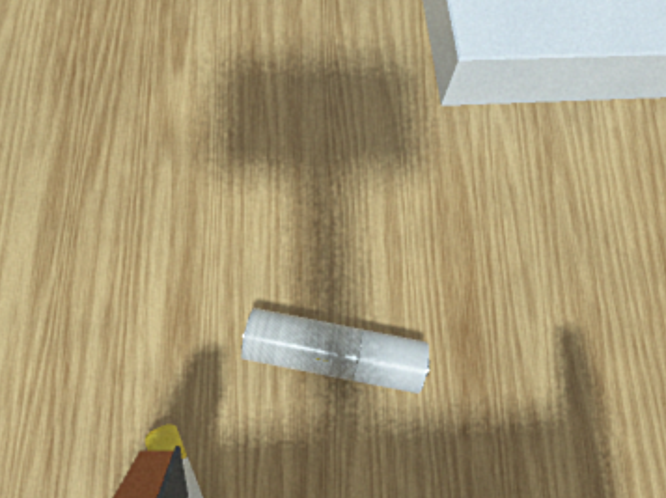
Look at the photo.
As the crow flies, the battery near (336,351) to pixel (60,323) is 7.8 cm.
Pixel (638,40) has a depth from the camera of 21.4 cm.
The z-distance from the camera to pixel (66,327) is 19.9 cm.
The battery near (336,351) has a depth from the camera of 18.7 cm.
